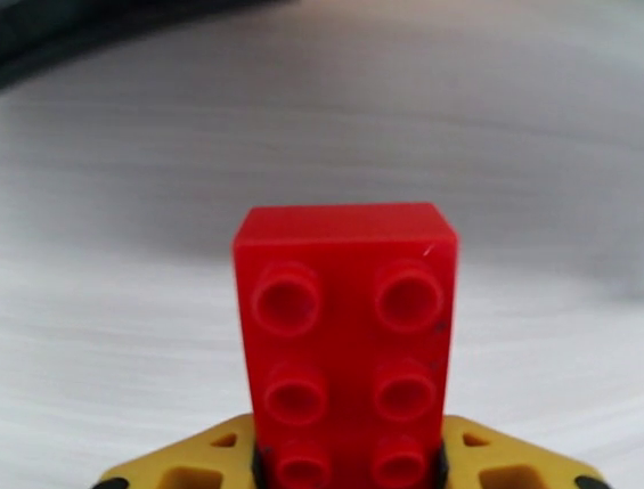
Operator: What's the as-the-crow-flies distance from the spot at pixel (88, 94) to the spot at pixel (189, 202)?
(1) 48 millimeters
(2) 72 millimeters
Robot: 1
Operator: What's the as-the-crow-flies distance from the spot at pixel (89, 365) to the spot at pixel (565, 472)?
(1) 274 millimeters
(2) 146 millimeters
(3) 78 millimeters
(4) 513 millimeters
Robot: 2
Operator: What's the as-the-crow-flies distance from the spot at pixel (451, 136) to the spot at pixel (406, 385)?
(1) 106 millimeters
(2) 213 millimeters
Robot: 1
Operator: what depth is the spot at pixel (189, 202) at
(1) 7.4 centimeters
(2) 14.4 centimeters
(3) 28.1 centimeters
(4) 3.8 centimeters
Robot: 2
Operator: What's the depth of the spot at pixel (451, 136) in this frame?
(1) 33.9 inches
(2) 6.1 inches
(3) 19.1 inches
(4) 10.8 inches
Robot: 2
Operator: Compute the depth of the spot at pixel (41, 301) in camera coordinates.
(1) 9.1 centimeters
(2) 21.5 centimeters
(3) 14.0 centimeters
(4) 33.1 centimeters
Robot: 3
